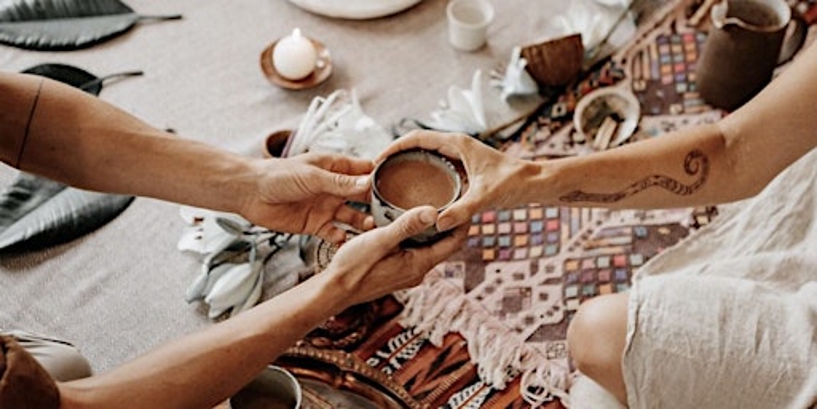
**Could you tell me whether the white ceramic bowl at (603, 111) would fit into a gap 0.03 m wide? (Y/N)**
N.

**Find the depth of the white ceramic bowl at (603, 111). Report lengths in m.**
1.75 m.

